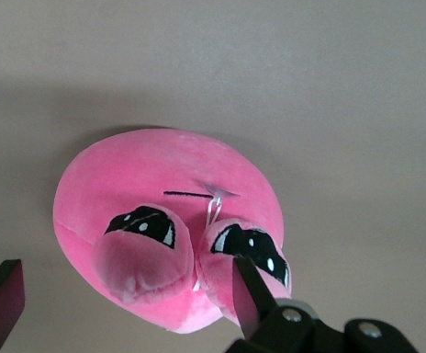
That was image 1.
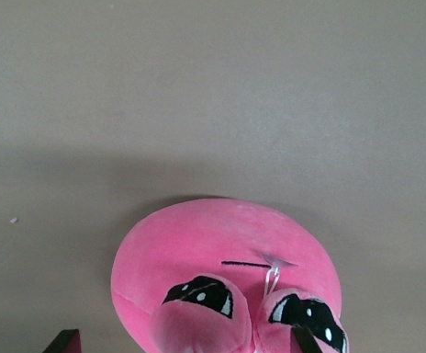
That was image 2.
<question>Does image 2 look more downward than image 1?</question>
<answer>no</answer>
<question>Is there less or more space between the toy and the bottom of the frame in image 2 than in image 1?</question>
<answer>less</answer>
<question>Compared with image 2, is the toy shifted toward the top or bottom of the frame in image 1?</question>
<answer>top</answer>
